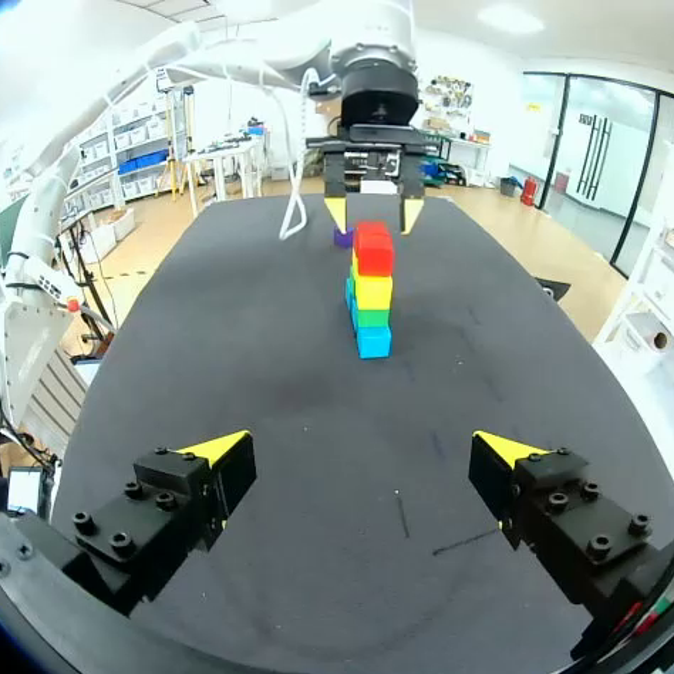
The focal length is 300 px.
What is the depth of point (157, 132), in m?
2.65
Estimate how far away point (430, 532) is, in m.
0.18
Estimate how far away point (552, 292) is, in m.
0.90
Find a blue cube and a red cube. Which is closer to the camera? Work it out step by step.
Blue cube: at (374, 340), depth ≈ 30.5 cm
Red cube: at (374, 249), depth ≈ 25.7 cm
Comparison: 25.7 < 30.5
Answer: red cube
